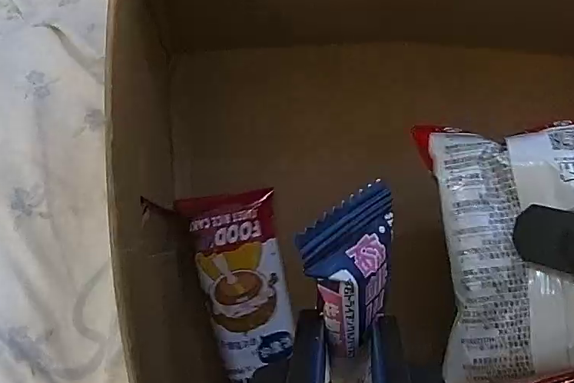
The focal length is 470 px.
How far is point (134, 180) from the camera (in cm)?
12.9
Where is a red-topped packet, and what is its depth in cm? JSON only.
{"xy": [241, 275], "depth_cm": 19.7}
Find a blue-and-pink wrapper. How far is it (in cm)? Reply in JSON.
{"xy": [343, 248], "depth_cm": 10.8}
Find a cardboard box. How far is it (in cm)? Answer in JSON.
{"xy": [280, 40], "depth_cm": 21.6}
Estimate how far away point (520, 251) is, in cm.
14.7
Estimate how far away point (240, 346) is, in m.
0.19
